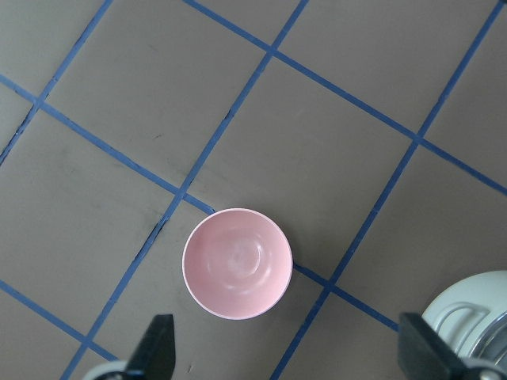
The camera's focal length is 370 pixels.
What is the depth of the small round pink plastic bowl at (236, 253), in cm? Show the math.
True span ≈ 13.4 cm
Opposite edges: (198, 302), (276, 225)
Span in pixels = √((276 - 198)² + (302 - 225)²) = 110 px
Distance from the camera = focal length · true span / span in pixels = 370 · 13.4 / 110 = 45.1 cm
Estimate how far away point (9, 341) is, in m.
0.50
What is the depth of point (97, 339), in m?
0.50
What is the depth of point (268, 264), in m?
0.49
